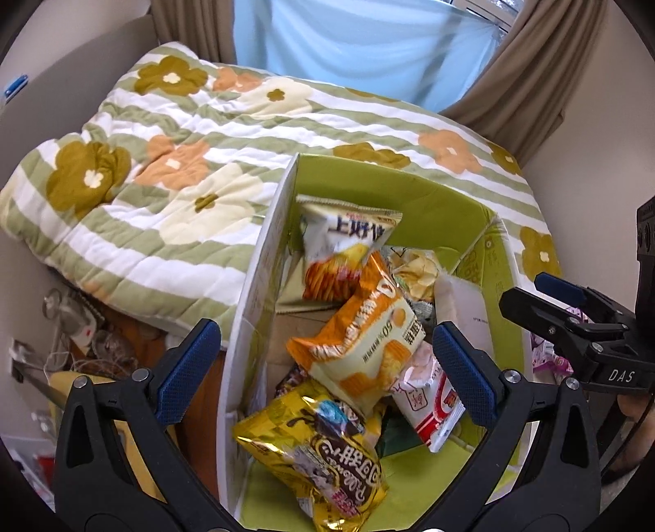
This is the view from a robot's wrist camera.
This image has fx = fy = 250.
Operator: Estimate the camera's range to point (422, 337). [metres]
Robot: Around 0.20 metres.
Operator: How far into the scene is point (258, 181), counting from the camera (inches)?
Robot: Close to 23 inches.
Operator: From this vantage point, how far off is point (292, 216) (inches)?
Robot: Looks like 10 inches.
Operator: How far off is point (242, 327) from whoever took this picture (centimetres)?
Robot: I'd say 13 centimetres.
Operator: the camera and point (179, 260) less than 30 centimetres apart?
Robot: no
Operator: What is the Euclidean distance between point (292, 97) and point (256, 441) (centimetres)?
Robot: They're about 96 centimetres apart.
